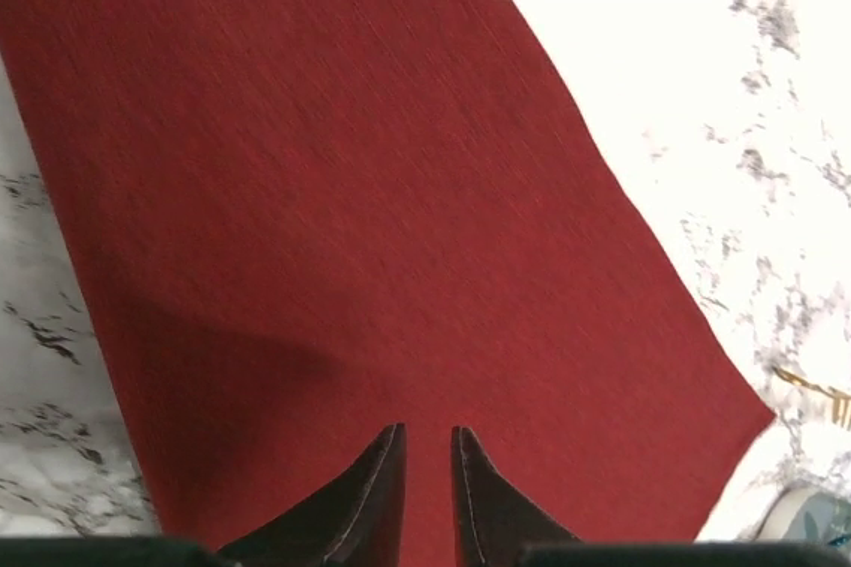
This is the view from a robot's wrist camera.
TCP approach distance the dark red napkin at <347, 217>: 4.8 centimeters
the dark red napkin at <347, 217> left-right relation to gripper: Left
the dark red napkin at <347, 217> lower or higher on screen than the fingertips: Higher
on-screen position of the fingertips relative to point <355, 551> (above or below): Above
